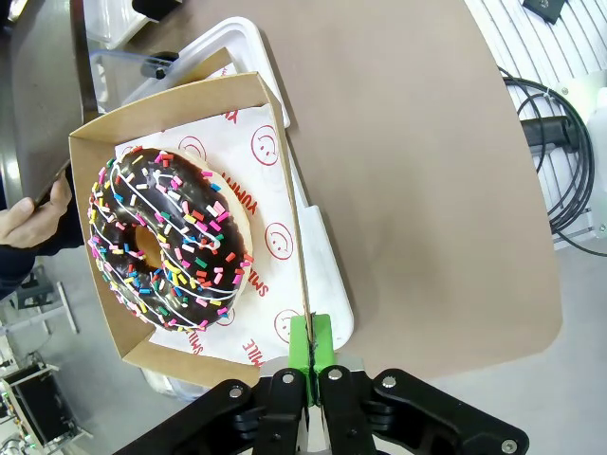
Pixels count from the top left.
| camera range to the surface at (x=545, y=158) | 38.7 cm |
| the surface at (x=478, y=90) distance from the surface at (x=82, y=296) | 298.6 cm |
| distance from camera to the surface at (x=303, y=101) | 39.9 cm |
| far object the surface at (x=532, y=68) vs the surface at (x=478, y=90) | The surface at (x=532, y=68) |
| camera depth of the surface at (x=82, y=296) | 241.5 cm |
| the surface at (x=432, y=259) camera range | 37.0 cm |
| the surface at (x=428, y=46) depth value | 32.8 cm |
